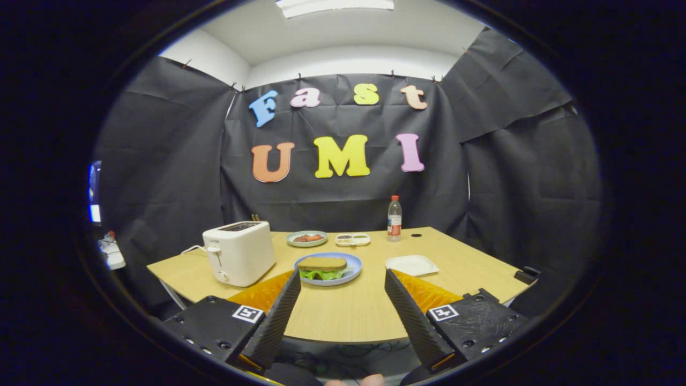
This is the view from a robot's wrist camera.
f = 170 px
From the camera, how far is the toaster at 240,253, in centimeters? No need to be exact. approximately 33 centimeters
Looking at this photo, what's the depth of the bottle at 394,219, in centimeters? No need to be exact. approximately 73 centimeters
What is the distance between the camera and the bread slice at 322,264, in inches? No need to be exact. approximately 17 inches
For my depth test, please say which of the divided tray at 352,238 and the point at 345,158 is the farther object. the point at 345,158
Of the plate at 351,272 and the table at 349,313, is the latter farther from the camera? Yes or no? no
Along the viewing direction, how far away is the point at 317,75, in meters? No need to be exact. approximately 1.05 meters
